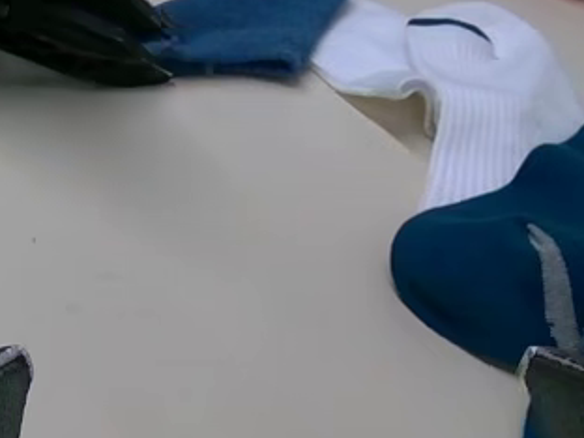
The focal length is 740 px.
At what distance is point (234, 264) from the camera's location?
22.8 centimetres

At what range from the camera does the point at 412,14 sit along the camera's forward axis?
0.393 m

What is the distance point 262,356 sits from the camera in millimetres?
200

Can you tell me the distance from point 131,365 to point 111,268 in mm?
40

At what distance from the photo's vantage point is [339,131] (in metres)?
0.300

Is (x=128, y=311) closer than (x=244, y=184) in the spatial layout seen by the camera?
Yes

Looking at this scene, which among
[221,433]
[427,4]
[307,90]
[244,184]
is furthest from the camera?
[427,4]

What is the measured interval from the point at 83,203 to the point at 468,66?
178 mm

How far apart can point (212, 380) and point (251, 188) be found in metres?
0.090

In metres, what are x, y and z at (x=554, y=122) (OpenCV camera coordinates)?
(0.104, -0.037, 0.307)

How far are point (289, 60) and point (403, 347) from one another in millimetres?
159

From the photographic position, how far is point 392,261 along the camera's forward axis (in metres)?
0.231

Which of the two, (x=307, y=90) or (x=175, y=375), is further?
(x=307, y=90)

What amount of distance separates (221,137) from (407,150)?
7.3 cm

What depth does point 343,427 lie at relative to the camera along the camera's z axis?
18.5 centimetres

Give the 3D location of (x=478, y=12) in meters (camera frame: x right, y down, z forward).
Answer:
(0.087, -0.097, 0.369)

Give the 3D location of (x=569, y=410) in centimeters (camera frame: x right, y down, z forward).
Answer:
(3.4, 2.4, 9.2)

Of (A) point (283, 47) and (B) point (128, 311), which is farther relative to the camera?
(A) point (283, 47)

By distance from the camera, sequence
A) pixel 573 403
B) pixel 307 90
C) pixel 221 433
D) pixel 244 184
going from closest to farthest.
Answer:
pixel 573 403 → pixel 221 433 → pixel 244 184 → pixel 307 90

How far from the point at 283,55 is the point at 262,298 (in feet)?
0.469

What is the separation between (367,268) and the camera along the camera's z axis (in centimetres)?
23.6

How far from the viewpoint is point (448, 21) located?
1.193 ft

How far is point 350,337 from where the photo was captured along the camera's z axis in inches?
8.30
